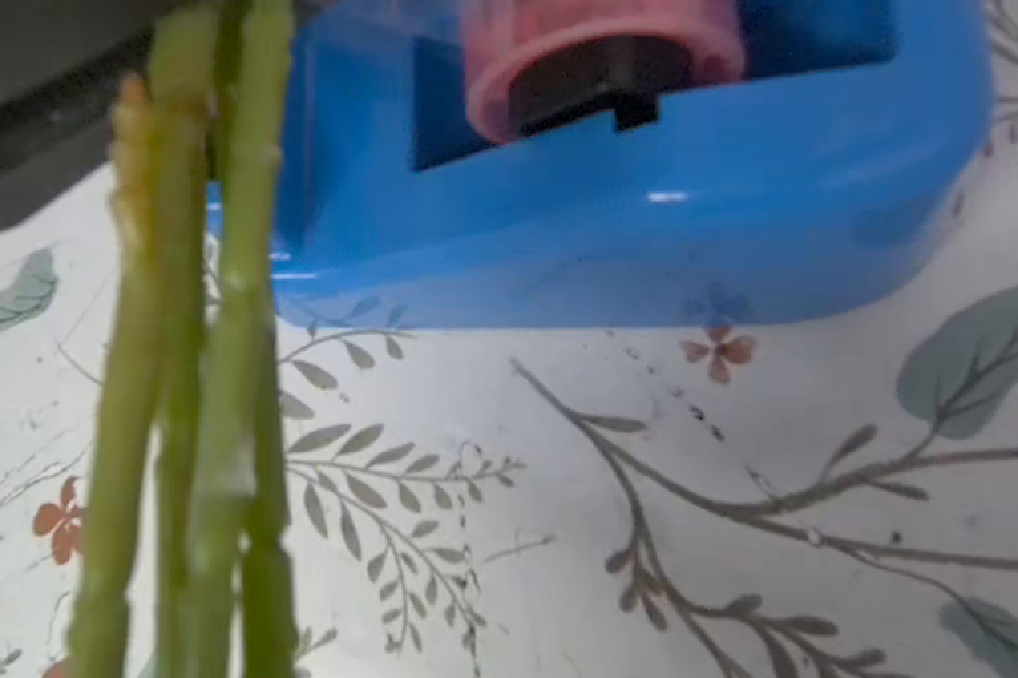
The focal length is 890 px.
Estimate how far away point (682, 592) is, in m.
0.148
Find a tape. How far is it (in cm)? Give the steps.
Location: (610, 17)
Endpoints: (462, 45), (737, 6)
Size in the image = √((737 - 462)² + (45 - 6)²) = 278 px
True size ≈ 3.4 cm
Distance from the camera = focal length · true size / size in the image = 890 · 3.4 / 278 = 10.9 cm
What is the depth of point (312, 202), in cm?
13.8
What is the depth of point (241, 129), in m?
0.084
